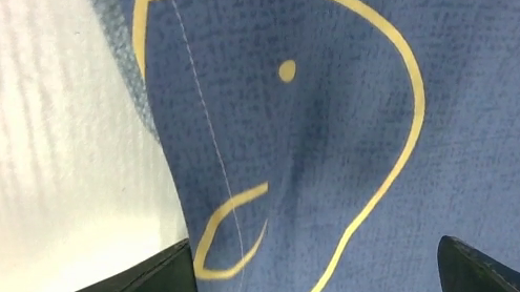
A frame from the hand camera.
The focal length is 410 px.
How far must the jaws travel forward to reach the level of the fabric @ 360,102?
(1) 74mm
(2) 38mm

(2)

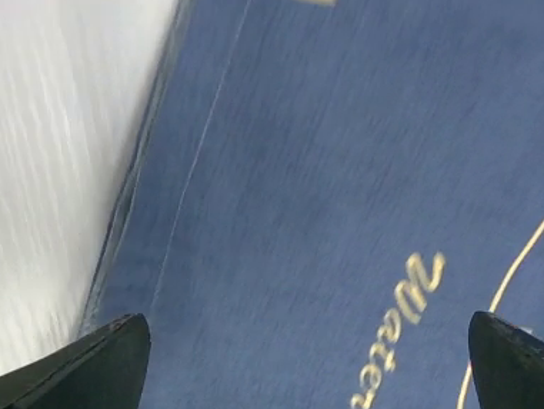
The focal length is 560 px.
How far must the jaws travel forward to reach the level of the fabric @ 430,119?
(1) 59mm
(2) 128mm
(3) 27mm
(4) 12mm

(2)

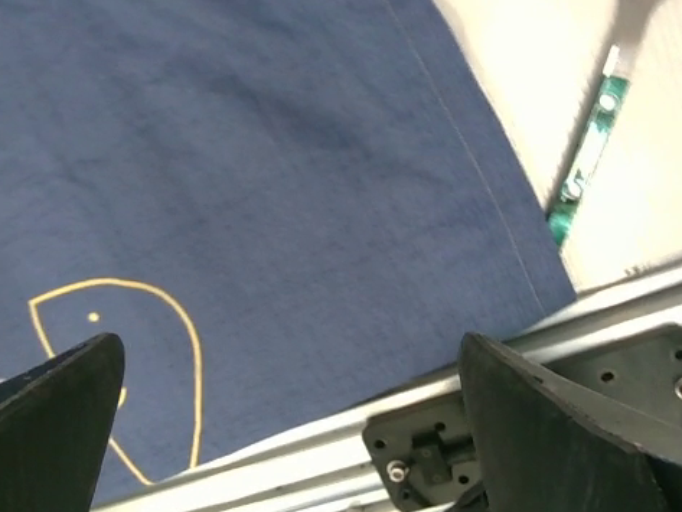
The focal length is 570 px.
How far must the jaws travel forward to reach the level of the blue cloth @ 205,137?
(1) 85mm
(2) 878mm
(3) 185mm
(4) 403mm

(3)

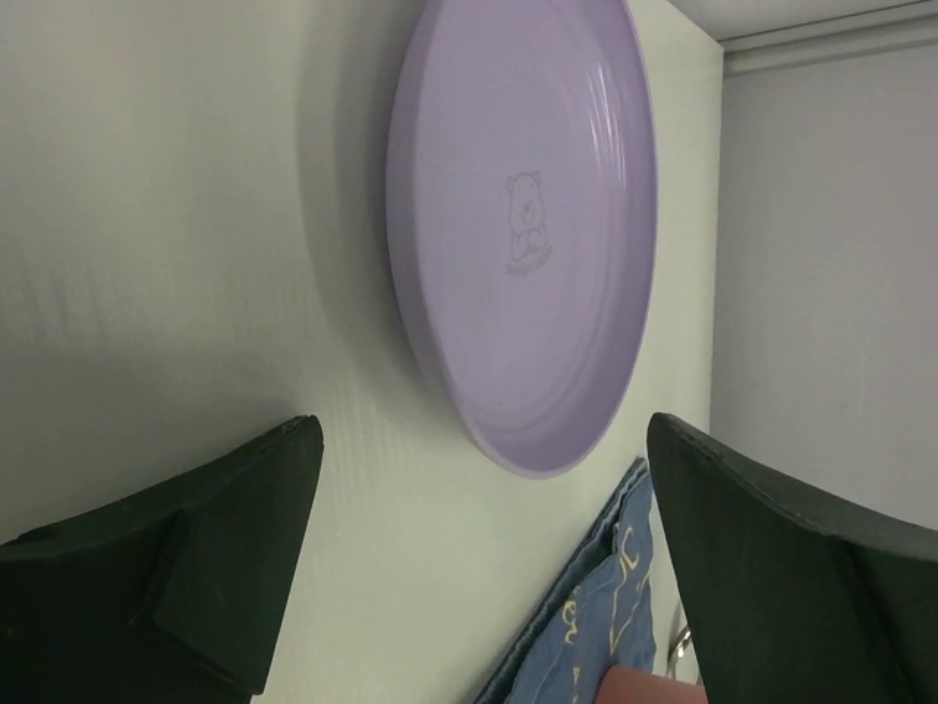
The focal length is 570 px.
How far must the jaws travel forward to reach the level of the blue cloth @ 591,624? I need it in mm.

6mm

